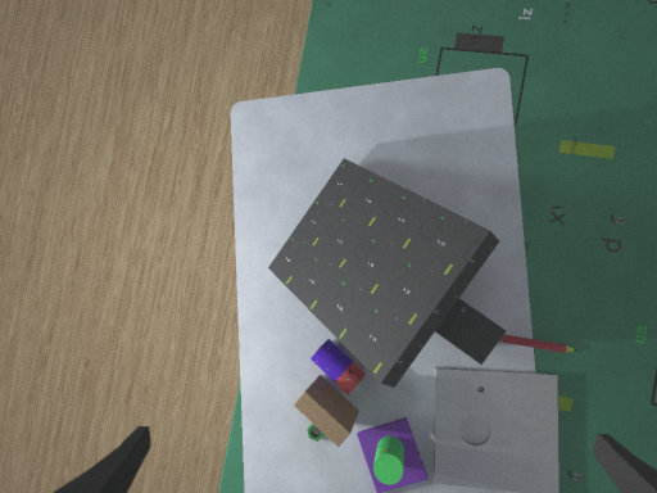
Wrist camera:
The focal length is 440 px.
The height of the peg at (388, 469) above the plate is 2.1 inches.
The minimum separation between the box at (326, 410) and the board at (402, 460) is 0.6 inches.
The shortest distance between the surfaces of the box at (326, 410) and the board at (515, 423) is 3.5 inches.
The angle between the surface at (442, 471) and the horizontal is 2 degrees.
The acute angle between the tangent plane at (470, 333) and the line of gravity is 90 degrees.
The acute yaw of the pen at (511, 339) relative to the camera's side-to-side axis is 9 degrees.
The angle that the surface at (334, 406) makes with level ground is 90 degrees.
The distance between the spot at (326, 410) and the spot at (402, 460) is 3.9 inches.
